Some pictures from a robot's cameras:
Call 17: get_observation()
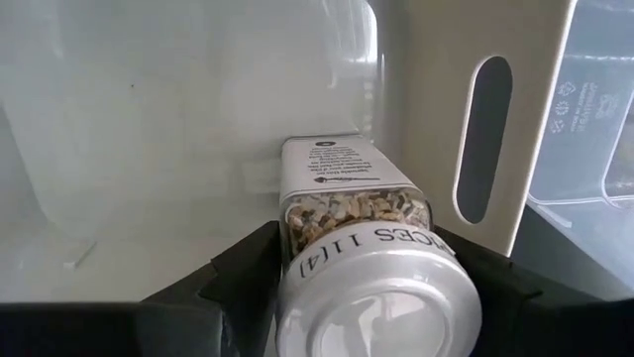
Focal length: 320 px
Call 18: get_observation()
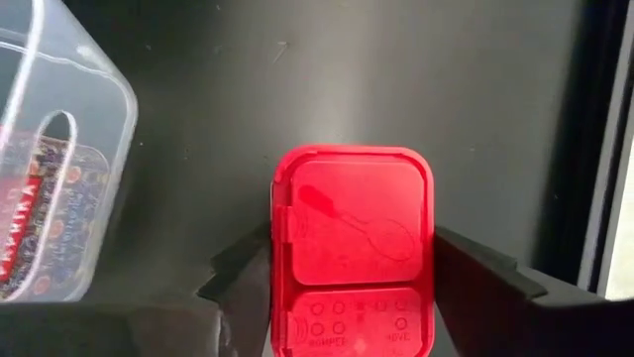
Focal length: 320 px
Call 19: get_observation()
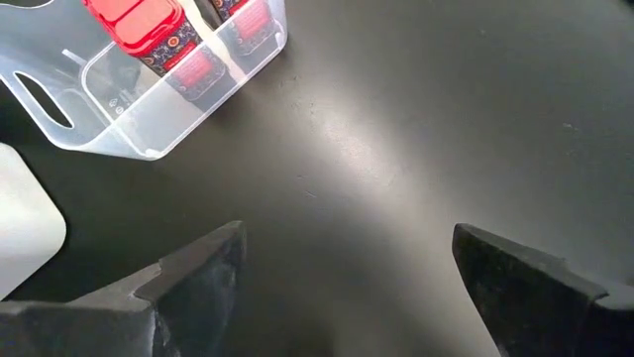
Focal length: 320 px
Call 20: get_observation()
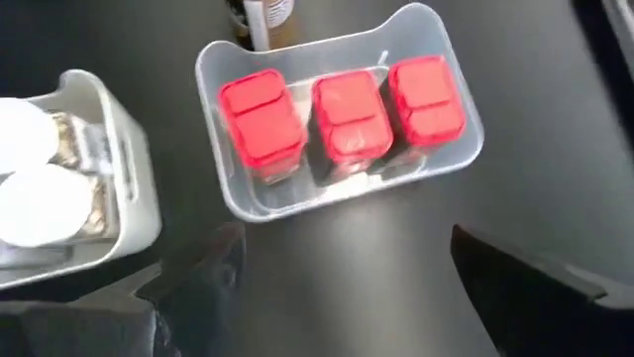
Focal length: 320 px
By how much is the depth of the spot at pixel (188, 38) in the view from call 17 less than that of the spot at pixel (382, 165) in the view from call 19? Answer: 12.8 centimetres
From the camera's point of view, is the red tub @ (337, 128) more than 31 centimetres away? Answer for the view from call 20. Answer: No
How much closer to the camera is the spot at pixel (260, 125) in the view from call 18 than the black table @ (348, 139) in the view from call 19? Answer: 11.0 centimetres
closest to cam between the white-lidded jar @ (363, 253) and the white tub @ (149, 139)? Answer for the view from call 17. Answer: The white-lidded jar
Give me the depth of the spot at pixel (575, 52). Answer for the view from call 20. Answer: About 34.8 centimetres
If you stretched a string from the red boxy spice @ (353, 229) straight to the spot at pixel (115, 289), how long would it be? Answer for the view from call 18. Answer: About 11.9 centimetres
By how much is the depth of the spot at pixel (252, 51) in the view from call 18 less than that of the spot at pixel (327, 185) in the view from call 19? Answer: 10.3 centimetres
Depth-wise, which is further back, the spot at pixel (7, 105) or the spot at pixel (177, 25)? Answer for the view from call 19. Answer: The spot at pixel (7, 105)
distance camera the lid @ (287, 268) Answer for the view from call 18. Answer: About 8.8 centimetres
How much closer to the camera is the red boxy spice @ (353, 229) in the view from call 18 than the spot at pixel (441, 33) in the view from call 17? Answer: 3.2 centimetres
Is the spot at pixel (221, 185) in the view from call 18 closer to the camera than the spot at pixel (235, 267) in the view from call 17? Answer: No
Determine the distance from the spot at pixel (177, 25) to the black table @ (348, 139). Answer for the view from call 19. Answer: About 14.5 centimetres
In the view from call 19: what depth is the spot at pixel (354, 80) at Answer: About 27.3 centimetres
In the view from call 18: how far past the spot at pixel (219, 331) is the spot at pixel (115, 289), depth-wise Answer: About 8.0 centimetres
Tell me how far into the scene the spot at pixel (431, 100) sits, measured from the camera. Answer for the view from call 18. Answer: About 17.0 centimetres
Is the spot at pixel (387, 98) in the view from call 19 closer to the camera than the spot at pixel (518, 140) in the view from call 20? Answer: Yes
